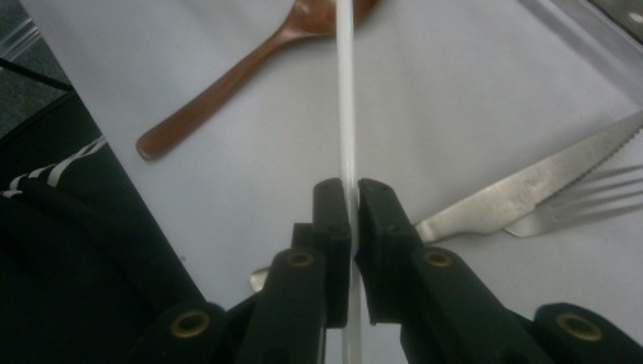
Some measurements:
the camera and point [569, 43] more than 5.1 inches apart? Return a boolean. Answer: true
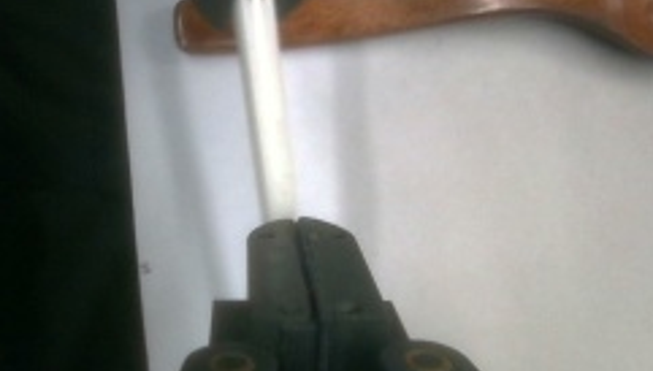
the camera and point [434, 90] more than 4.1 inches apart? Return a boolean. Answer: true
